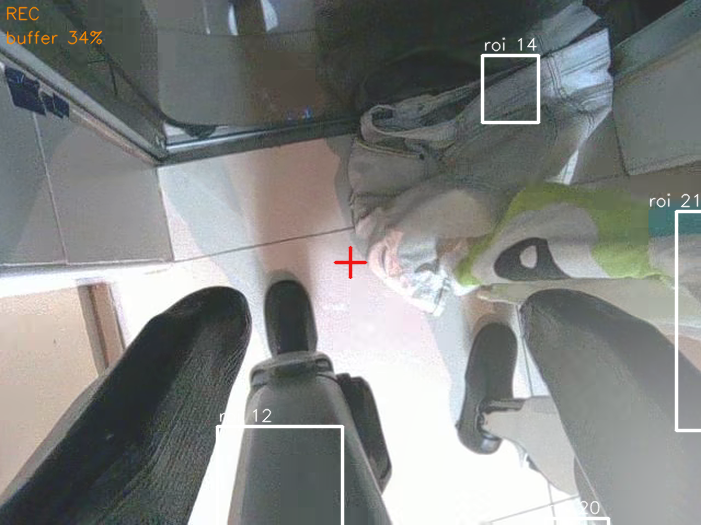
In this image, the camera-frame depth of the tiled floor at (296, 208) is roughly 619 mm.
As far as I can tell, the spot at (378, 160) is 599 mm from the camera.
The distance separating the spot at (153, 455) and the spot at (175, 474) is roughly 9 mm.
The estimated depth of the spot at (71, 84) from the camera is 347 mm.
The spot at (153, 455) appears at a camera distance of 61 mm.
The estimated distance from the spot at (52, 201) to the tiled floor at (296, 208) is 332 mm.
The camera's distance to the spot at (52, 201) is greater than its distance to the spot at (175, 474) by 250 mm.
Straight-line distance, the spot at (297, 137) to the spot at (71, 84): 306 mm.
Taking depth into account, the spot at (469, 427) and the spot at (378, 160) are 402 mm apart.
